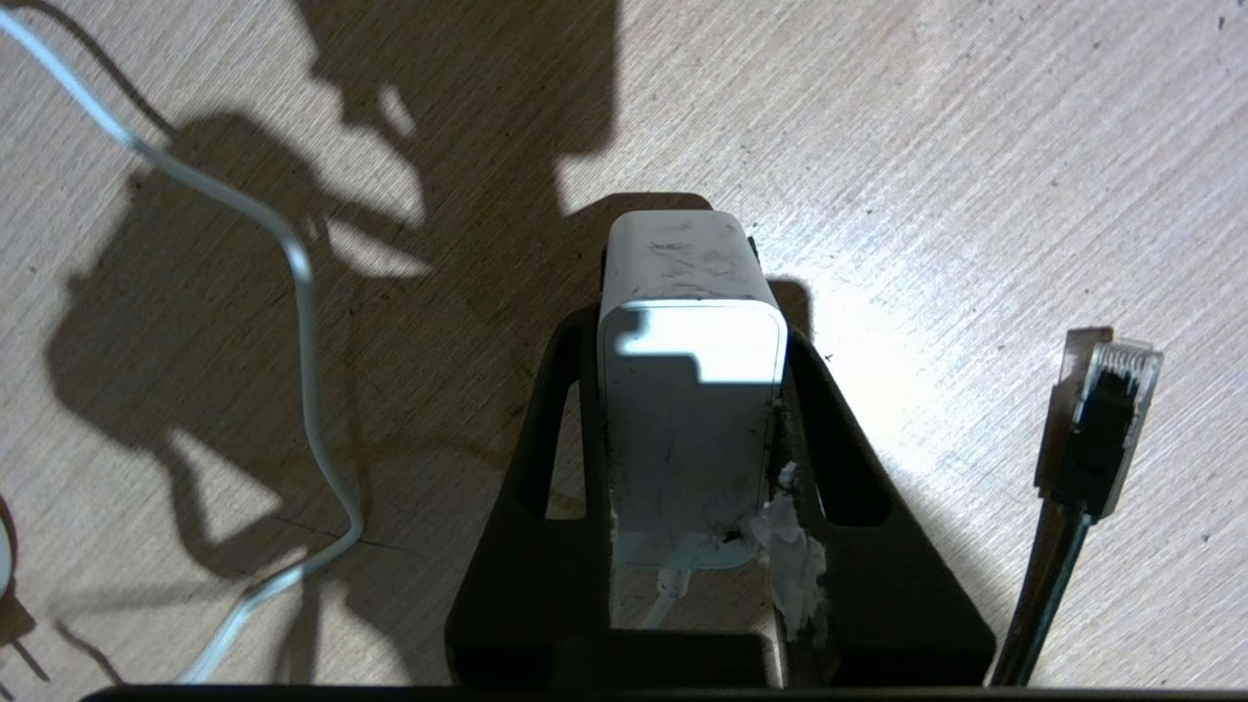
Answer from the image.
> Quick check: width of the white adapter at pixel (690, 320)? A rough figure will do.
3 cm
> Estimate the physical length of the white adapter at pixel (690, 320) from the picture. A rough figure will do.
7 cm
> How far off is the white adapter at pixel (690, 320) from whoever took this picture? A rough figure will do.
10 cm
